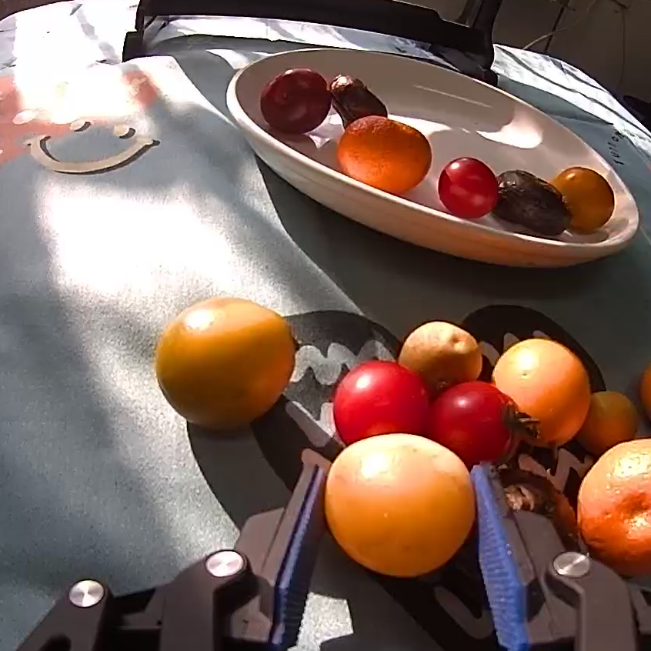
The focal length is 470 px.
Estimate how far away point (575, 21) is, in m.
0.954
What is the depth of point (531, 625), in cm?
6.5
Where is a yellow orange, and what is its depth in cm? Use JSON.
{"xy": [225, 362], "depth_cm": 12.0}
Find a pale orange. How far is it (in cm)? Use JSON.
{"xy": [401, 504], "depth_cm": 10.5}
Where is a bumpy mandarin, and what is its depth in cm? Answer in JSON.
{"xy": [643, 506], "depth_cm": 12.5}
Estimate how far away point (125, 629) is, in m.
0.061
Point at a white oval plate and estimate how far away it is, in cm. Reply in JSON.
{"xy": [616, 237], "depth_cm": 22.3}
